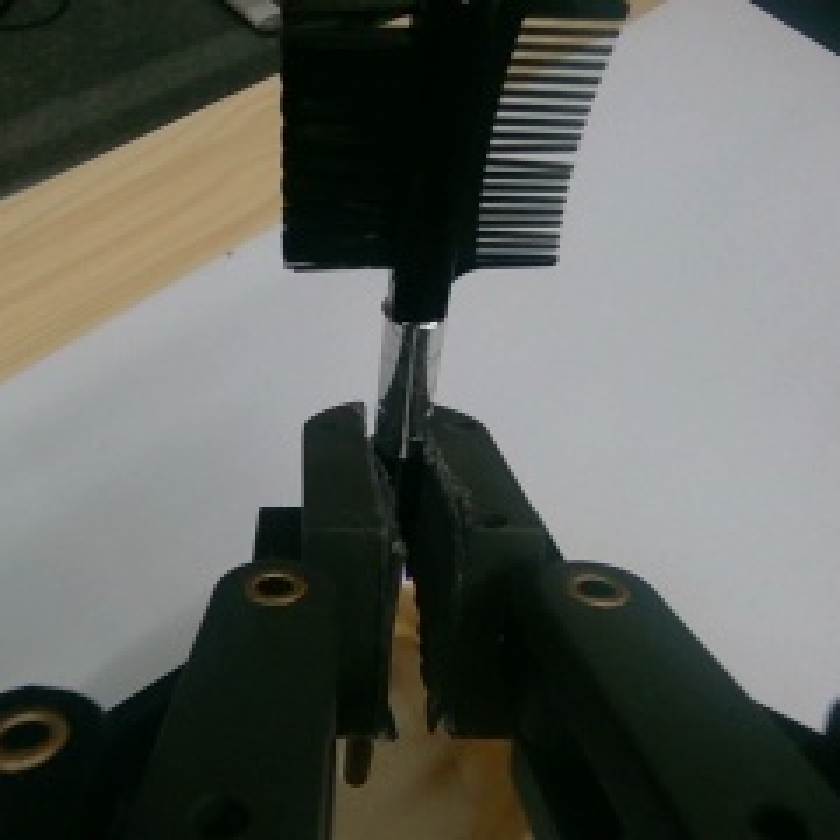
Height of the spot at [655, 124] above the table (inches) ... 0.0
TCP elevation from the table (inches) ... 5.7
